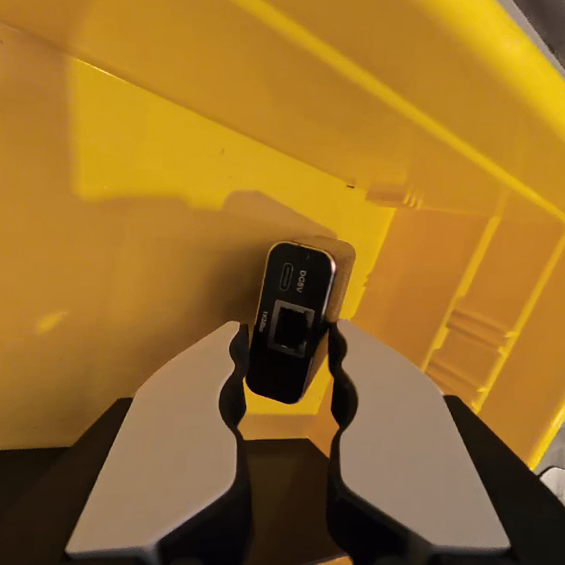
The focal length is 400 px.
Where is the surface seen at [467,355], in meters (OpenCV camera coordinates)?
(0.075, 0.031, 0.155)

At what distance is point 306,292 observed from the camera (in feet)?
0.436

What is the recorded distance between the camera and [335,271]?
13.0 cm

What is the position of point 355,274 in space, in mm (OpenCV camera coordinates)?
(36, -1, 198)

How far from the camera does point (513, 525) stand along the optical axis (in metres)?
0.059

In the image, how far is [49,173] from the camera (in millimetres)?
130

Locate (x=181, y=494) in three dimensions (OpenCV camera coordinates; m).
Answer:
(-0.018, 0.039, 0.066)

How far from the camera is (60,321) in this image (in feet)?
0.460

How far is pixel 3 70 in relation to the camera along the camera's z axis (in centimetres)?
12.0

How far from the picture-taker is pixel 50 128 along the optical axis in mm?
127

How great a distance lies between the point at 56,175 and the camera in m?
0.131

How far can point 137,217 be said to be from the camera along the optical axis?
0.473ft
